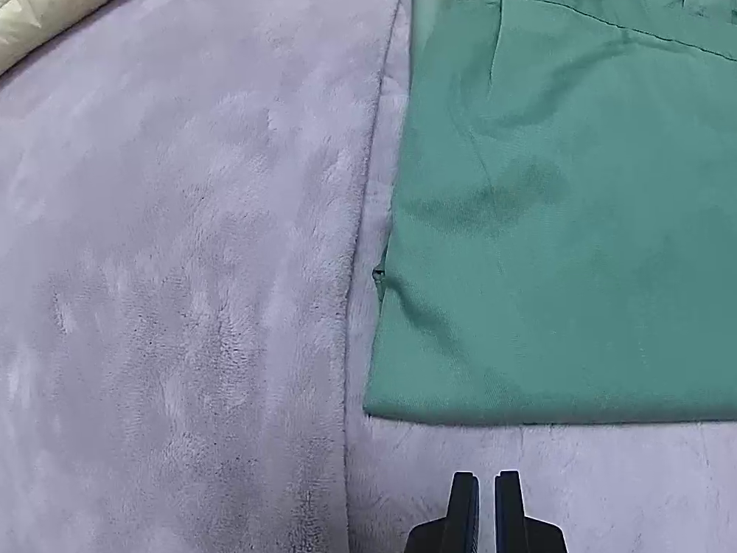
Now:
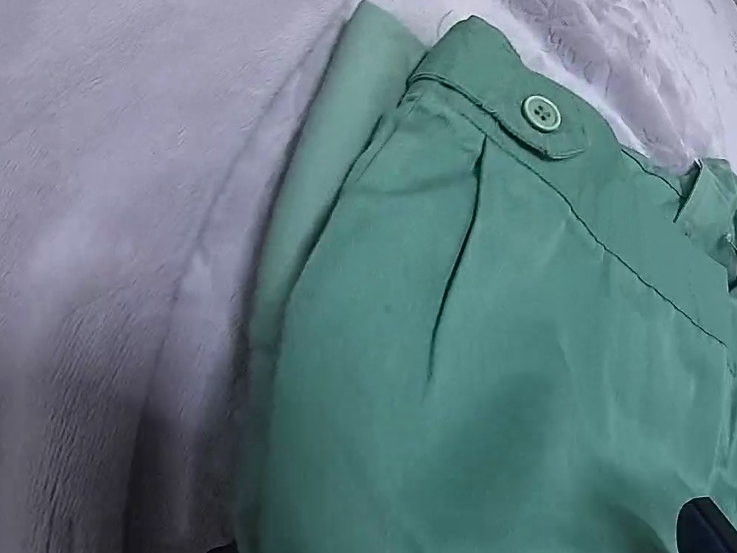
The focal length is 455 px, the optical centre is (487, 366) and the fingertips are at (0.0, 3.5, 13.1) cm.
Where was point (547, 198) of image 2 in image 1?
[554, 9]
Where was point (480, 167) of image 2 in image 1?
[500, 7]
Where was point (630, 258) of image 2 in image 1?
[643, 28]
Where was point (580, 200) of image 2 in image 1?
[581, 6]
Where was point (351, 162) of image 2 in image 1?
[434, 28]
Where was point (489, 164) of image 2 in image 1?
[505, 4]
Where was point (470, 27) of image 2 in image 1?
out of view
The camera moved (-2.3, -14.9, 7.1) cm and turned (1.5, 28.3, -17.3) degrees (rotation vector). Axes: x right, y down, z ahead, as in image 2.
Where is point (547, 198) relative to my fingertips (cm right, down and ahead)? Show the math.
Same point in image 1: (554, 9)
Lens distortion: too large to triangulate
Depth ≈ 14.8 cm
Right of the camera ≈ 2.1 cm
Down from the camera ≈ -5.8 cm
From the fingertips = (right, down, depth) - fingertips = (2.1, -5.8, 14.8) - (0.0, 3.5, 13.1) = (2.1, -9.3, 1.7) cm
Would closing now pinch that exact spot? no
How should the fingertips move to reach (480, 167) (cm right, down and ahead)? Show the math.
Same point in image 1: (500, 7)
Lens distortion: too large to triangulate
Depth ≈ 13.1 cm
Right of the camera ≈ -0.2 cm
Down from the camera ≈ -6.2 cm
From the fingertips = (right, down, depth) - fingertips = (-0.2, -6.2, 13.1) - (0.0, 3.5, 13.1) = (-0.2, -9.7, 0.0) cm
Would closing now pinch that exact spot? no
